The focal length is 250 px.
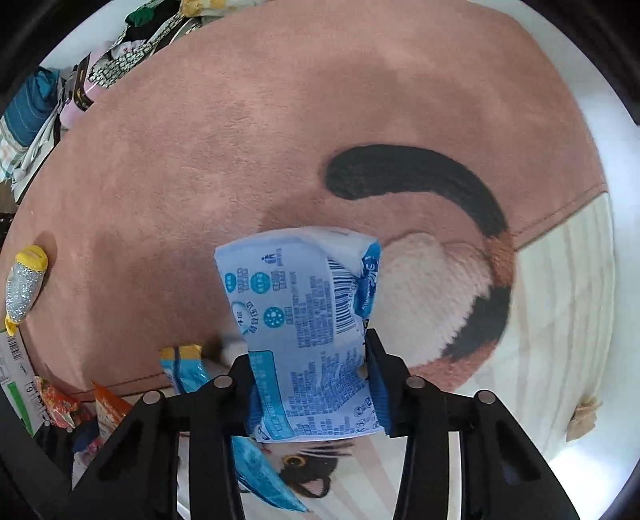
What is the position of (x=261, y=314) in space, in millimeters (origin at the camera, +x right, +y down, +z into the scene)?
(-19, 14, 80)

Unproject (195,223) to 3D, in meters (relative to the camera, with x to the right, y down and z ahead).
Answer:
(-0.061, -0.024, 0.111)

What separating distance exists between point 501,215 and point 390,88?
99 mm

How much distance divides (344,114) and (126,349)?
0.186 m

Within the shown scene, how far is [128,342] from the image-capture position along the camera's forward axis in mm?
114

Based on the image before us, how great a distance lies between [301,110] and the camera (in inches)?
4.15

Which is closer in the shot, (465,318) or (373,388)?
(373,388)

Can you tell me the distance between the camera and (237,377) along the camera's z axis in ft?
0.276

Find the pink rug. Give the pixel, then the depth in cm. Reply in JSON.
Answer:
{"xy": [240, 160], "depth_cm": 10.8}

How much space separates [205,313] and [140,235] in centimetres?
5.7

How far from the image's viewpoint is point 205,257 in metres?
0.114

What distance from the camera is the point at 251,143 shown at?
107 millimetres

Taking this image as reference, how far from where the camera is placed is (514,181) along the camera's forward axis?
0.376 ft

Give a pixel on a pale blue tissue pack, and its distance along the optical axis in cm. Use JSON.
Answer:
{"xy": [304, 320], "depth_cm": 8.2}

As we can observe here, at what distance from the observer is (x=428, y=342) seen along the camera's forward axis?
12.6 cm

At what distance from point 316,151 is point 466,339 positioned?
0.444ft

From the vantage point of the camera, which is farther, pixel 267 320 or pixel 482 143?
pixel 482 143

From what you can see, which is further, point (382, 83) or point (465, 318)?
point (465, 318)

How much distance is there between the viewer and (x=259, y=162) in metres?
0.109
